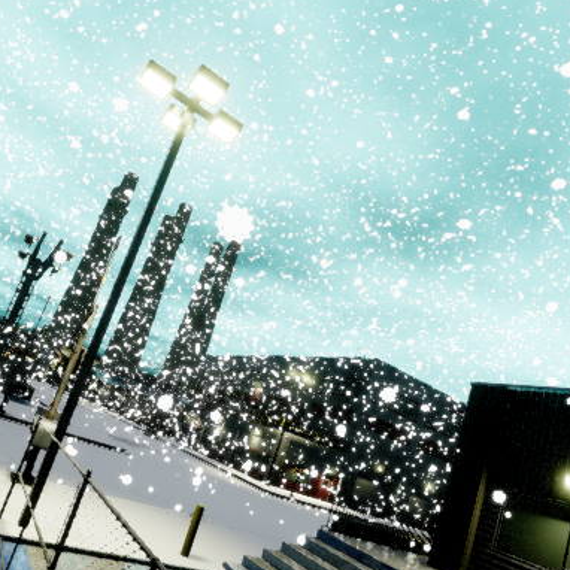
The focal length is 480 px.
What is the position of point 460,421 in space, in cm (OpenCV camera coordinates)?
(1993, 1600, 5479)

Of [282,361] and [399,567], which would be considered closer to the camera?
[399,567]

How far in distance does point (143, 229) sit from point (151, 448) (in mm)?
33776

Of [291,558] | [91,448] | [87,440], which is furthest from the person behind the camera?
[87,440]

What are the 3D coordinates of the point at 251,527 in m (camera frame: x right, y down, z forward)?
(-1.38, 9.88, 18.11)

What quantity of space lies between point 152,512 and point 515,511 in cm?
987

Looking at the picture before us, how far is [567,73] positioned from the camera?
436 centimetres

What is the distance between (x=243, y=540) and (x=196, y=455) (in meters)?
33.6

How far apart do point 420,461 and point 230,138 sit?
44.1 m

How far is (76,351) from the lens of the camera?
1238cm

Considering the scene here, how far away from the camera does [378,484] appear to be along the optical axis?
4742cm

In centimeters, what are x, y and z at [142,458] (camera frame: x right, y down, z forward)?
(-929, 1133, 2904)

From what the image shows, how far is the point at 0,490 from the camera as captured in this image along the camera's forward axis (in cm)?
1020

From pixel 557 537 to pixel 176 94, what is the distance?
13.0 m

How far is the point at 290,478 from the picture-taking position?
41.4m

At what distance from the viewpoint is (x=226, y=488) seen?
2848 cm

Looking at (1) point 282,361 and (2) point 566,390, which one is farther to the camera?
(1) point 282,361

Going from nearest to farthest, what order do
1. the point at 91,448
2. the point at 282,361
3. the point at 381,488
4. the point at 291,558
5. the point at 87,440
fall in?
the point at 291,558 → the point at 91,448 → the point at 87,440 → the point at 381,488 → the point at 282,361

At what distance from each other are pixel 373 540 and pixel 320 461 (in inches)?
1252

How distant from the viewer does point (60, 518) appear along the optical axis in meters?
9.63

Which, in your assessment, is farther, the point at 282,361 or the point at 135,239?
the point at 282,361

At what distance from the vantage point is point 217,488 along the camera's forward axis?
26905mm

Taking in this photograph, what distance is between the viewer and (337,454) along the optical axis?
44542 millimetres
